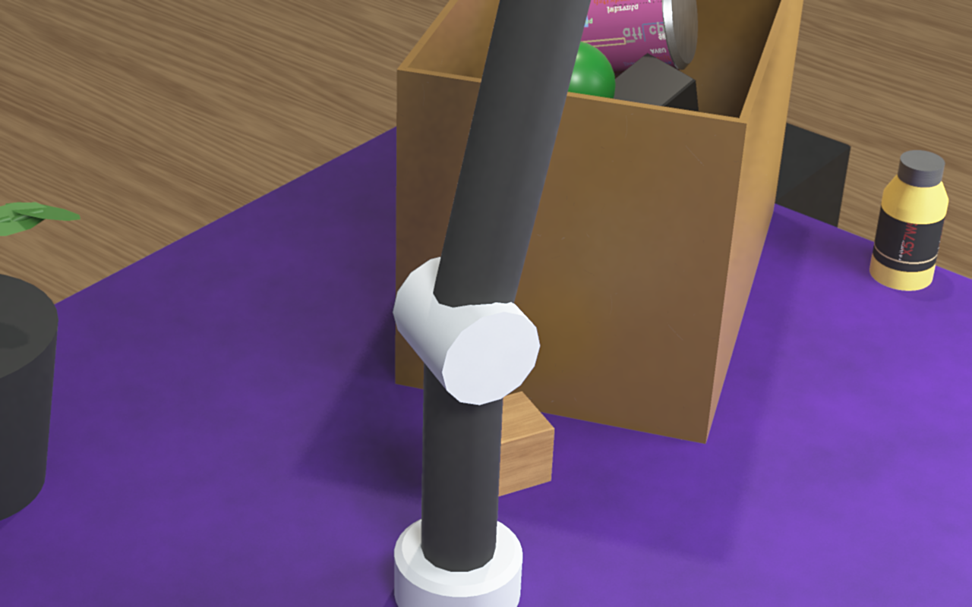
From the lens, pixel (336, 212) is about 128.9cm away.
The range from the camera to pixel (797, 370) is 113.7cm.
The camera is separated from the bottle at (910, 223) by 119.4cm.
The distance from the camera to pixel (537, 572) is 96.5cm.
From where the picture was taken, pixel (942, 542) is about 99.8cm away.
